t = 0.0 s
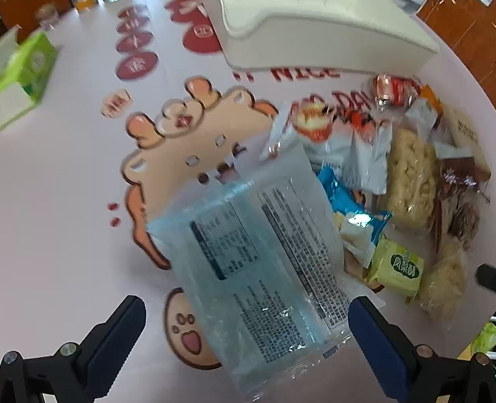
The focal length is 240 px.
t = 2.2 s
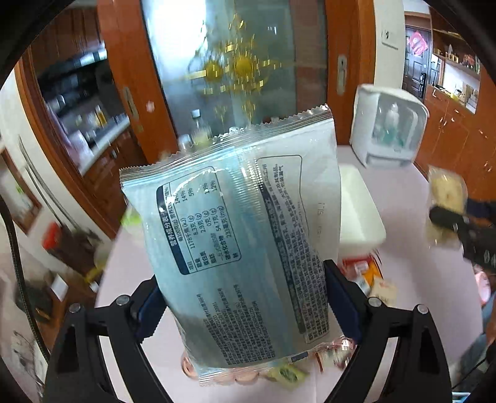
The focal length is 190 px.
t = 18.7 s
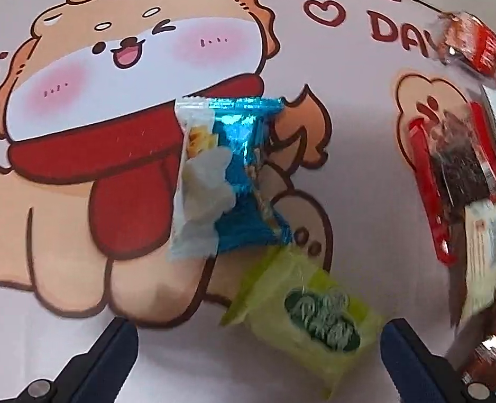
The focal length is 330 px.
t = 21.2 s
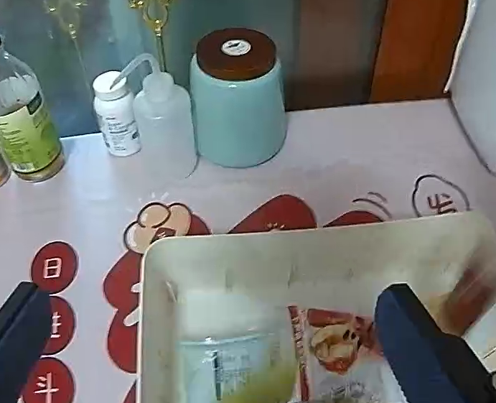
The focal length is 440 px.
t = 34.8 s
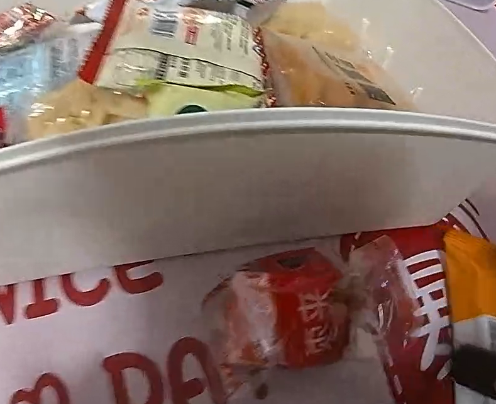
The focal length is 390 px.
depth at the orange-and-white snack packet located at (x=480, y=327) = 14.7cm.
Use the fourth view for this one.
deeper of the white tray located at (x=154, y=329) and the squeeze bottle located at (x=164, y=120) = The squeeze bottle.
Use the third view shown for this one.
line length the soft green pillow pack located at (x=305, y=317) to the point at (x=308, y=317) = 0.1cm.
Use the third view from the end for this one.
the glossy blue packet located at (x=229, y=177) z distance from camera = 12.5cm.
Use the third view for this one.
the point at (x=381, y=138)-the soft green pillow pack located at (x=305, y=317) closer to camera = The soft green pillow pack located at (x=305, y=317).
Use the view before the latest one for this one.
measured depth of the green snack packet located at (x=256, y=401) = 32.6cm.
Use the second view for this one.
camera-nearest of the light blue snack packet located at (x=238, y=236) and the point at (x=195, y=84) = The light blue snack packet located at (x=238, y=236).
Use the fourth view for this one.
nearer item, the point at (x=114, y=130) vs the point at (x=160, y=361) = The point at (x=160, y=361).
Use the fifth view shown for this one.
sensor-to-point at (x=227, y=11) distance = 19.6cm.
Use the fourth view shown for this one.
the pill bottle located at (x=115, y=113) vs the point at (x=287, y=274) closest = The point at (x=287, y=274).
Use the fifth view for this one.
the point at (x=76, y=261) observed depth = 14.6cm.
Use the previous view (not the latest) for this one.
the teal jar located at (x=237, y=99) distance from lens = 44.1cm.
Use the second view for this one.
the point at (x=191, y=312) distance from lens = 8.3cm.
